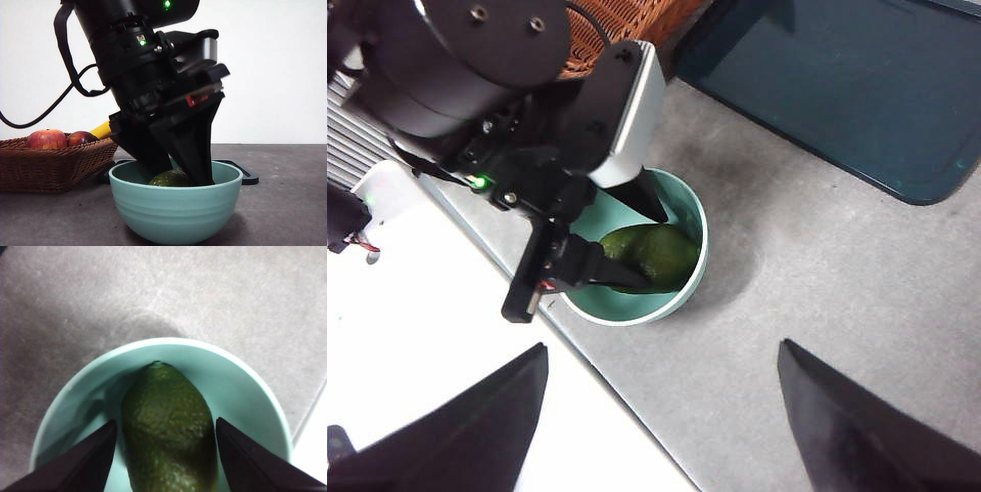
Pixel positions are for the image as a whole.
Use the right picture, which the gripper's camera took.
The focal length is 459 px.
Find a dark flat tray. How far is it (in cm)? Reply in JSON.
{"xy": [838, 92], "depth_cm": 37.2}
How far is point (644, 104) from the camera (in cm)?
21.7
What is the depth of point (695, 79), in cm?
42.3
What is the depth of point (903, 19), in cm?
37.5
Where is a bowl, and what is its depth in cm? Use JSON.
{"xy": [692, 210], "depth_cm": 33.4}
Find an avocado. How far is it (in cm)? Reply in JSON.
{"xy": [649, 257], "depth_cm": 32.1}
